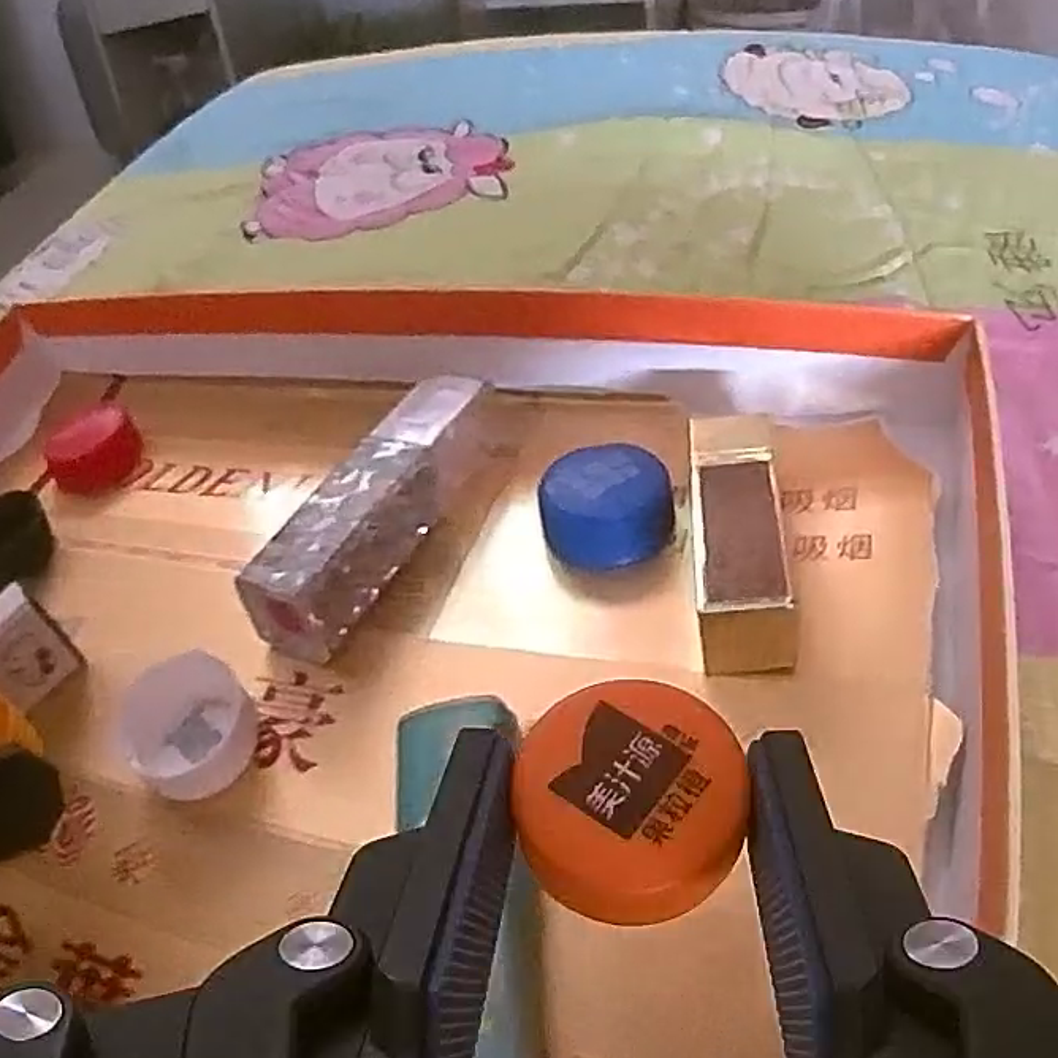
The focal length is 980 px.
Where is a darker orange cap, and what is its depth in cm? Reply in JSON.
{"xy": [634, 816], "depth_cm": 11.2}
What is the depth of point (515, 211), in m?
0.344
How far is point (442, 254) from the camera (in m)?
0.327
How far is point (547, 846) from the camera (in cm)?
11.0
